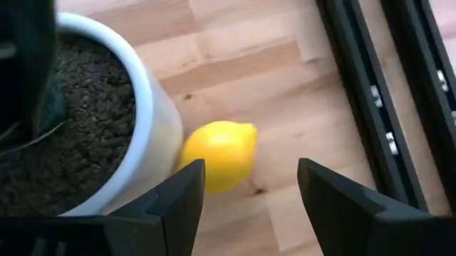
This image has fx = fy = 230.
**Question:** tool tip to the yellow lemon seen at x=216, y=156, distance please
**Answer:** 3.3 centimetres

